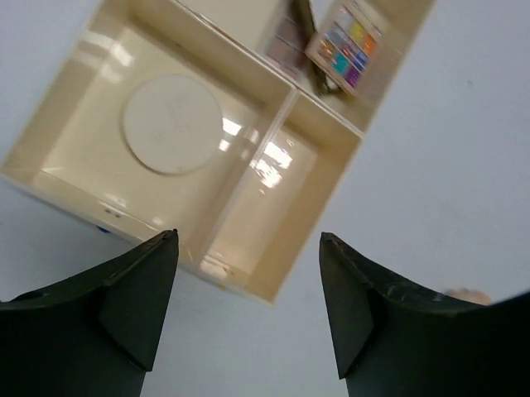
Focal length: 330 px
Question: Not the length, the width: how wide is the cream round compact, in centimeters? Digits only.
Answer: 8.8

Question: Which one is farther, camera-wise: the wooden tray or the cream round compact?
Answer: wooden tray

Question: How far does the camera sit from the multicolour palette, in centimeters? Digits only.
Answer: 31.6

